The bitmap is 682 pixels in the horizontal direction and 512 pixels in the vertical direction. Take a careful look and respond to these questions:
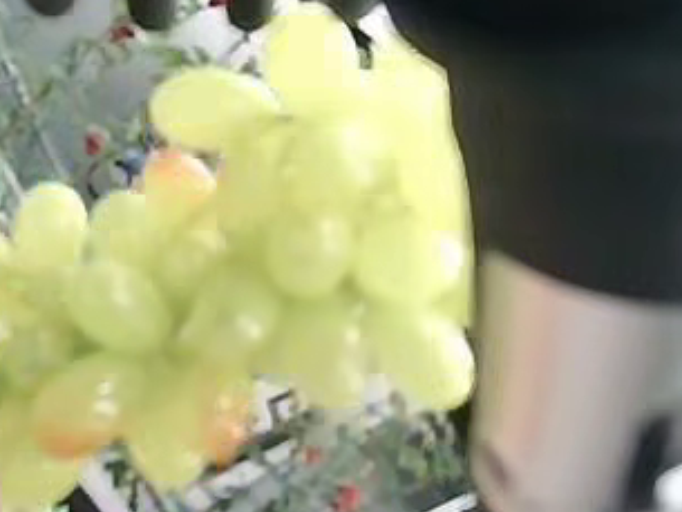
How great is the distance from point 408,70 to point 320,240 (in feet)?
0.165

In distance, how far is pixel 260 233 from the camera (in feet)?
0.491

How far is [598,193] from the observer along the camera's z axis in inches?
3.06

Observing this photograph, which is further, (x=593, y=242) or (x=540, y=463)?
(x=540, y=463)

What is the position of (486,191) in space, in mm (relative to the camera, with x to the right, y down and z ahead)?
(17, -8, 86)

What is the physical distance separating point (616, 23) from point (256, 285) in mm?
97

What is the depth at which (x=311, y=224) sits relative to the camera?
14.7cm

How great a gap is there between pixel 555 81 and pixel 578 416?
0.050m

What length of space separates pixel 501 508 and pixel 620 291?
0.050m

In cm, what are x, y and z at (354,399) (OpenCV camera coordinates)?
(0.2, 3.1, 15.5)

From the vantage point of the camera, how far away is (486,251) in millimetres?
93

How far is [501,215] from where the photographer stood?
87mm

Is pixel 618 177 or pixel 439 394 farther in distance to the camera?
pixel 439 394

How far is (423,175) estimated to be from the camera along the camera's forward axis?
156mm

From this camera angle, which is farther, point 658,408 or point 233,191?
point 233,191

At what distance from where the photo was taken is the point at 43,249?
166 millimetres

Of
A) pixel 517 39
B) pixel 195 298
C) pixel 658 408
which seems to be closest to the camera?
pixel 517 39

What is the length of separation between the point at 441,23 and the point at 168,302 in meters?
0.099

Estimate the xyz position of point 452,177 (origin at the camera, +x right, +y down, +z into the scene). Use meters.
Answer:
(0.023, -0.017, 0.156)

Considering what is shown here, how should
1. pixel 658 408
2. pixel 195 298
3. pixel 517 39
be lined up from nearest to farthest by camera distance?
1. pixel 517 39
2. pixel 658 408
3. pixel 195 298

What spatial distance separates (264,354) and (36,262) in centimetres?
6.4

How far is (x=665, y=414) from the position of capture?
3.85 inches

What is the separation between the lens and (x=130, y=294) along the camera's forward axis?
5.86 inches
